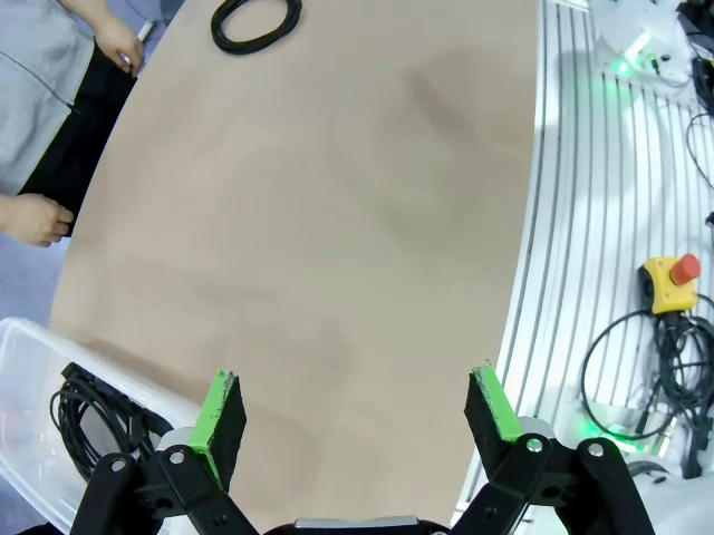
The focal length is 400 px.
Operator: Quick one: depth of point (498,266)?
a. 64.8 cm
b. 41.4 cm
Robot: b
Operator: Quick one: depth of point (343,109)?
a. 103.6 cm
b. 21.7 cm
c. 47.4 cm
Robot: c
Operator: Quick one: depth of point (529,165)?
a. 231.1 cm
b. 43.0 cm
c. 132.0 cm
d. 75.4 cm
Robot: b
